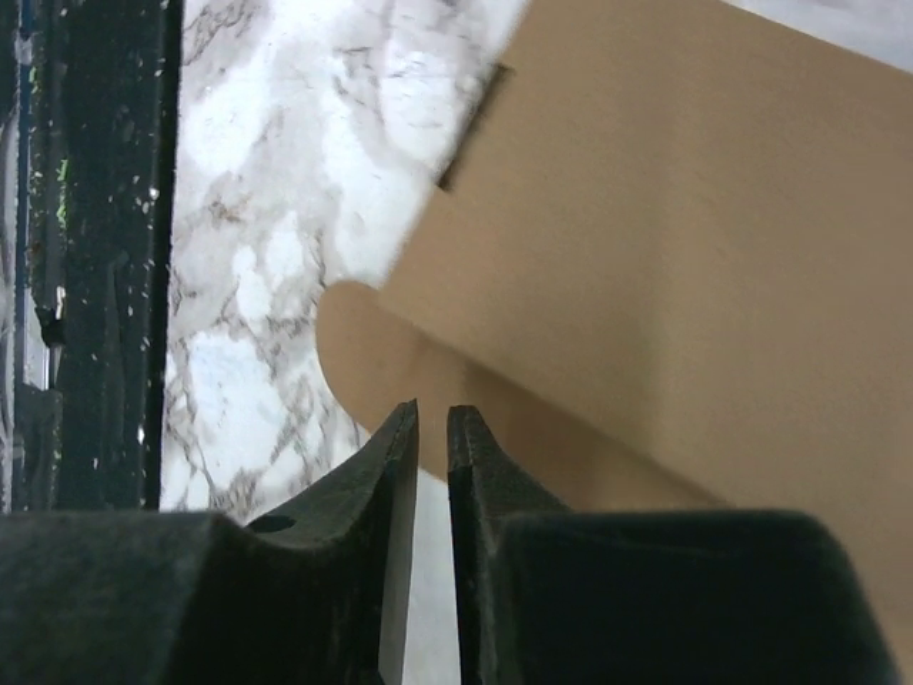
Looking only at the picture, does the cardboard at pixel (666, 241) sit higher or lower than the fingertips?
Higher.
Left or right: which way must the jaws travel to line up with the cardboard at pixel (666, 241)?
Right.
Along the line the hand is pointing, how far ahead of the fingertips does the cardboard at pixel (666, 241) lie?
0.9cm.
